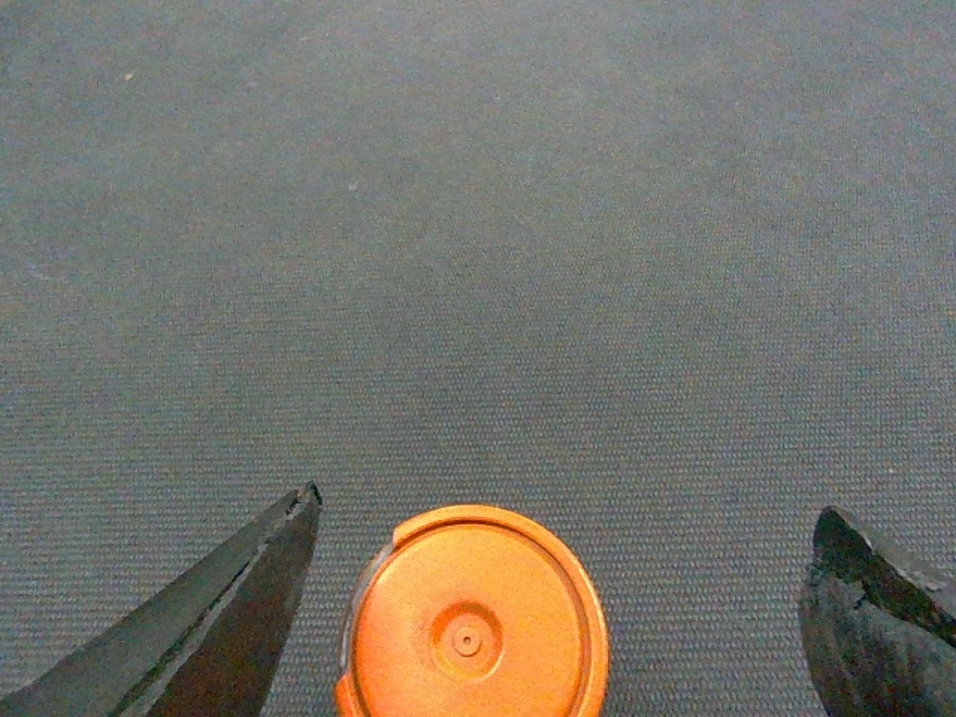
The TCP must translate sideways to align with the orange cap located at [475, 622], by 0.4 in to the left.
